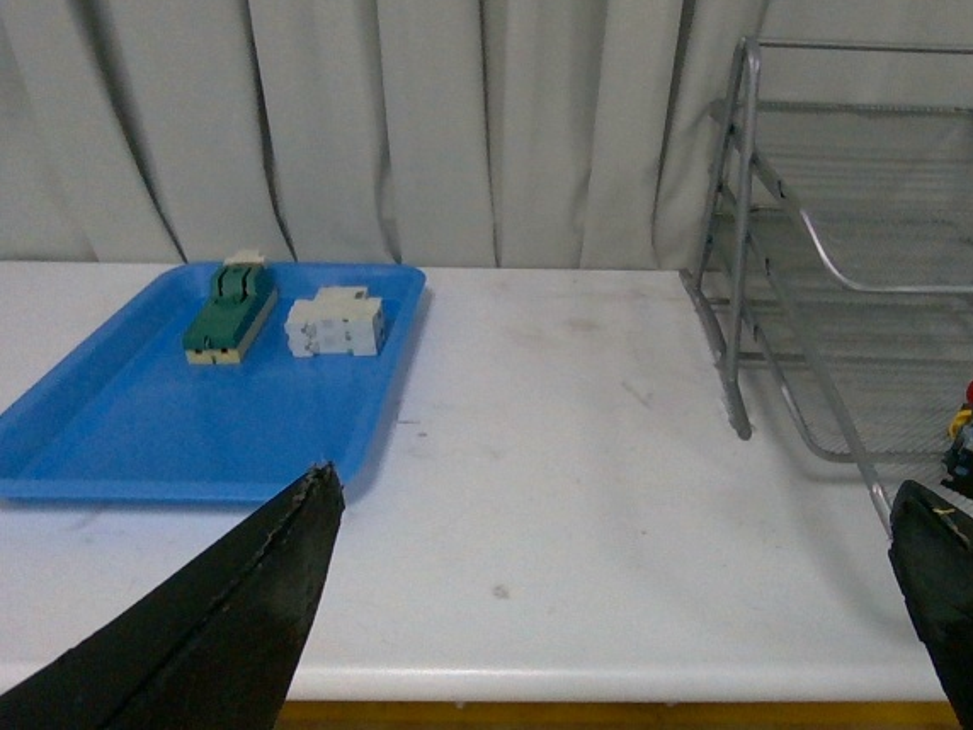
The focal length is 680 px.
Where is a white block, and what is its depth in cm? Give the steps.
Location: (335, 324)
Endpoints: (286, 321), (383, 321)
Apparent size = 383 - 286 = 97 px
True size ≈ 8.2 cm
Distance = focal length · true size / apparent size = 680 · 8.2 / 97 = 57.5 cm
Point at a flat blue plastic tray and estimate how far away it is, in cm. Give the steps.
Location: (155, 426)
Endpoints: (38, 381), (395, 386)
Apparent size = √((395 - 38)² + (386 - 381)²) = 357 px
True size ≈ 27.2 cm
Distance = focal length · true size / apparent size = 680 · 27.2 / 357 = 51.8 cm
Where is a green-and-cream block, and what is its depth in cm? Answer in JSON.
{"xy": [230, 313], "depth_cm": 60.4}
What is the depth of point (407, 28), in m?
0.601
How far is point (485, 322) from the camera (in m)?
0.657
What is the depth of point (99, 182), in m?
0.677
